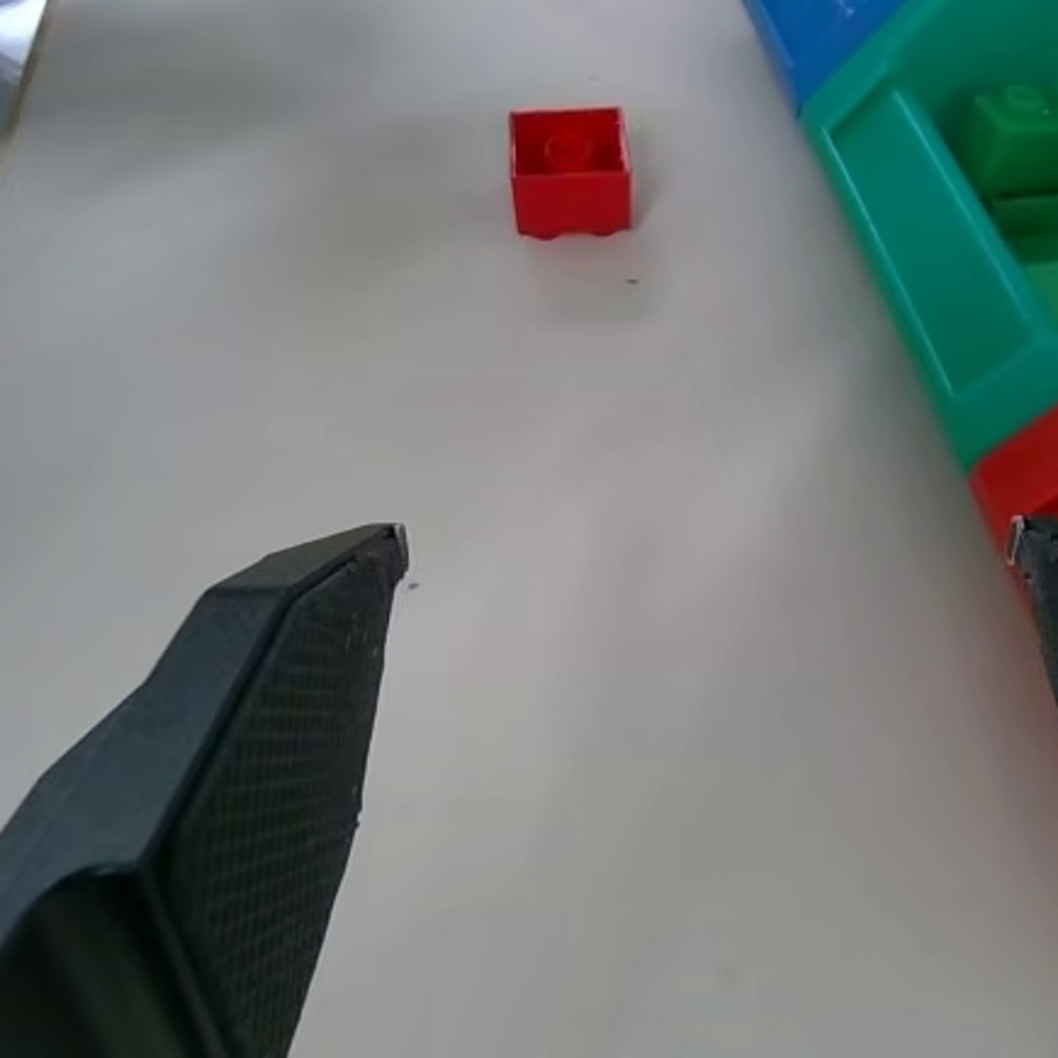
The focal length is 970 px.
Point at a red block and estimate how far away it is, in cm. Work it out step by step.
Position in the image: (570, 169)
Edges: (571, 110), (571, 232)
Size in pixels = 232 - 110 = 122 px
Actual size ≈ 3.4 cm
Depth = focal length * actual size / size in pixels = 970 * 3.4 / 122 = 27.0 cm
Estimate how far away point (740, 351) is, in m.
0.250
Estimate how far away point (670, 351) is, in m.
0.250
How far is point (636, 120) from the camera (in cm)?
31.2
